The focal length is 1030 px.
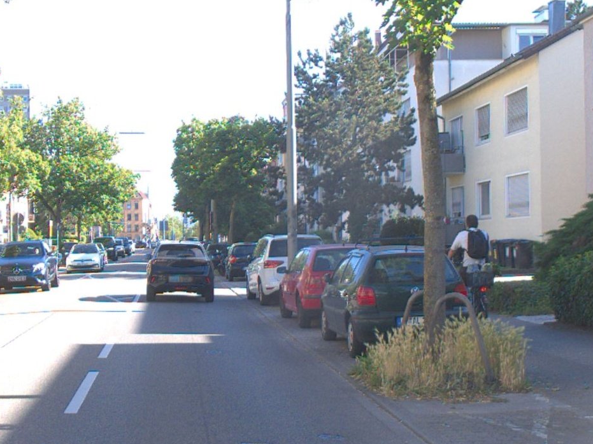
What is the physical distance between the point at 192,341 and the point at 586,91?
65.9 feet

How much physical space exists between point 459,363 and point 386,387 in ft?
2.68

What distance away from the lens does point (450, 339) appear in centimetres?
1111

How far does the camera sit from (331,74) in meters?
48.6

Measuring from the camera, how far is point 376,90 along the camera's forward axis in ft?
154

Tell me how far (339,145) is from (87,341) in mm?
32445

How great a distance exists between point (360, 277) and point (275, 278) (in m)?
11.0

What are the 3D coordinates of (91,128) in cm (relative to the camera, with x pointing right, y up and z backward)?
(-1496, 651, -7425)

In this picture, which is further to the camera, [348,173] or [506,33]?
[506,33]

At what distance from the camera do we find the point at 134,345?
50.9 ft

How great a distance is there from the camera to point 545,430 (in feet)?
28.2

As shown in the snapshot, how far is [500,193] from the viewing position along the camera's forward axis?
143ft

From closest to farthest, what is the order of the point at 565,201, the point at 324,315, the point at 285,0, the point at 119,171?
the point at 285,0 < the point at 324,315 < the point at 565,201 < the point at 119,171

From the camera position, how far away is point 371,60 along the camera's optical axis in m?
47.1

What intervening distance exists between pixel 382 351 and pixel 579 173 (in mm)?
29691

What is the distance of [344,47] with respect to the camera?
47.8m

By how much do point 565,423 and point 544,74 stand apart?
104 ft

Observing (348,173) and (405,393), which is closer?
(405,393)

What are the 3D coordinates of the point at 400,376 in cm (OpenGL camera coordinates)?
(108, -155, -1097)

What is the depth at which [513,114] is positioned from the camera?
42.4 meters

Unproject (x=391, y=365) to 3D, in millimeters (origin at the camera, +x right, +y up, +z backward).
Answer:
(1010, -1474, -11187)

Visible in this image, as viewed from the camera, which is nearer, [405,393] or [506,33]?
[405,393]

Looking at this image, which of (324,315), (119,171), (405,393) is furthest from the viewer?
(119,171)
